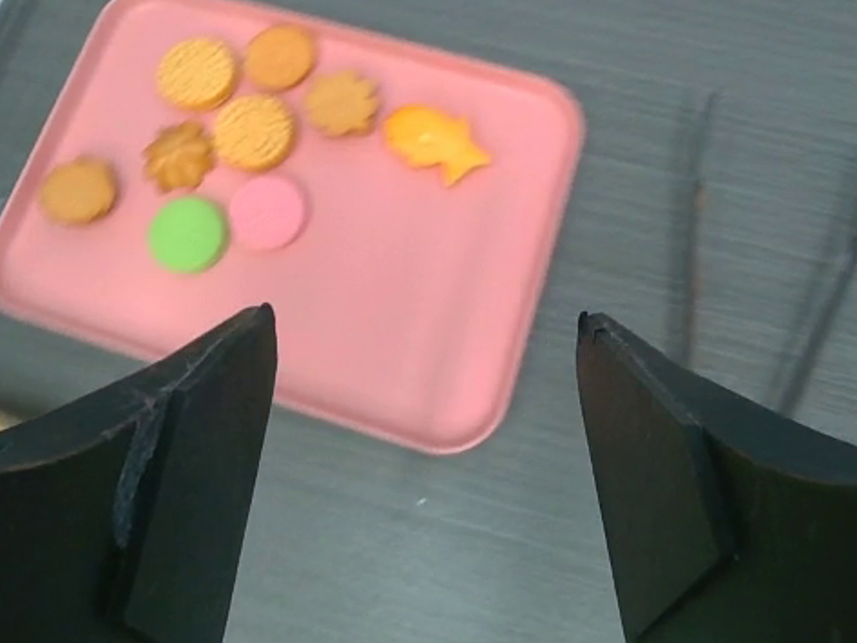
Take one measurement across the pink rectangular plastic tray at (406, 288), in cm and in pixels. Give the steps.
Physical size ≈ 30.7 cm
Opposite edges: (40, 136), (542, 282)
Apparent size = sqrt((542 - 40)^2 + (282 - 136)^2) = 523 px
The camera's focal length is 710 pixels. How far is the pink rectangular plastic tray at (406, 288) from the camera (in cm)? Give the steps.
Depth = focal length * physical size / apparent size = 710 * 30.7 / 523 = 41.7 cm
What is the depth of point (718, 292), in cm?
38.9
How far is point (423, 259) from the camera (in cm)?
39.8
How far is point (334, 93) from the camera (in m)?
0.413
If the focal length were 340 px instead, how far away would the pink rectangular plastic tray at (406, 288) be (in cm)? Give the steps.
Depth = focal length * physical size / apparent size = 340 * 30.7 / 523 = 20.0 cm
